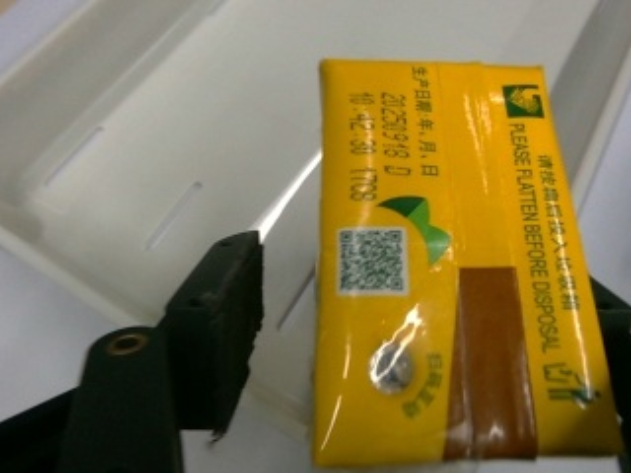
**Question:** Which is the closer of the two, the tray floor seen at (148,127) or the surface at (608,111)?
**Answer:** The surface at (608,111)

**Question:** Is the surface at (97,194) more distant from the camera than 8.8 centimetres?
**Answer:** Yes

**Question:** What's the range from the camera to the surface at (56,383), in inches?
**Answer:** ~6.4 inches

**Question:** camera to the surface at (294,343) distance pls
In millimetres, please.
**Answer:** ~164 millimetres

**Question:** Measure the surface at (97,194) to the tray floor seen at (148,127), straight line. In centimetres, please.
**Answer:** ~3.9 centimetres

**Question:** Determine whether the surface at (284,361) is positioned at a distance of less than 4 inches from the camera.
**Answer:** No

